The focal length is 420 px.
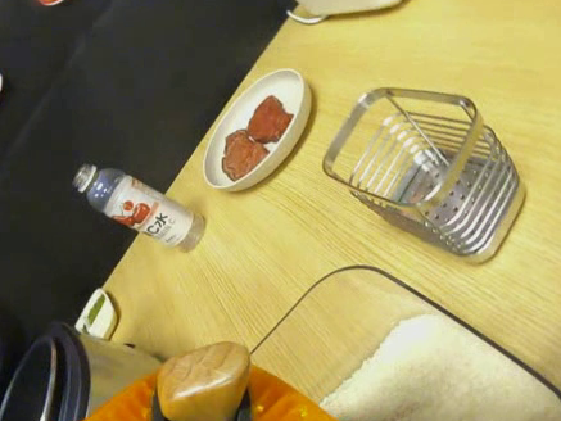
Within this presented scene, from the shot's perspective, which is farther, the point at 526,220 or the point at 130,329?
the point at 130,329

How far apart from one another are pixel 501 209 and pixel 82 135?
0.67 meters

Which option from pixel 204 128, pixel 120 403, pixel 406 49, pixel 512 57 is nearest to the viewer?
pixel 120 403

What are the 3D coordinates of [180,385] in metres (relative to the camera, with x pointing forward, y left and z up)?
(0.107, 0.027, -0.059)

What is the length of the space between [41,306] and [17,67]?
56.9cm

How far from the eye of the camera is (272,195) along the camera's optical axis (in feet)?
1.57

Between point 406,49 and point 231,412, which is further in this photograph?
point 406,49

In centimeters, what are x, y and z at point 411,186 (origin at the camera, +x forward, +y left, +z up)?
(29.5, -9.9, 1.9)

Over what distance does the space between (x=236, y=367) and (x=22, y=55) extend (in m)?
0.69

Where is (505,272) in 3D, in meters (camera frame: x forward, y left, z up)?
(0.231, -0.145, -0.045)

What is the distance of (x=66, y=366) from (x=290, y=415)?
0.726ft

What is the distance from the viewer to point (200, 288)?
19.17 inches

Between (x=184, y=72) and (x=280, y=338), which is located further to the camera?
(x=184, y=72)

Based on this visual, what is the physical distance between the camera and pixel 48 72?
22.84 inches

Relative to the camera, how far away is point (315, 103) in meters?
0.51

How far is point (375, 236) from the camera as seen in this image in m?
0.33

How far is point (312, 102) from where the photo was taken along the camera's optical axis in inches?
20.33

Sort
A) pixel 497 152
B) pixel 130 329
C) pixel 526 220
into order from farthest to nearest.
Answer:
1. pixel 130 329
2. pixel 526 220
3. pixel 497 152

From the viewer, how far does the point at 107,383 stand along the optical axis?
25.8 centimetres

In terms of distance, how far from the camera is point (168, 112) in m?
0.72

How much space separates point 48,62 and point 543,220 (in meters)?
0.72

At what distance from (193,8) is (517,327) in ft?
2.40

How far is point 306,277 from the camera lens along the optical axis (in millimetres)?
367
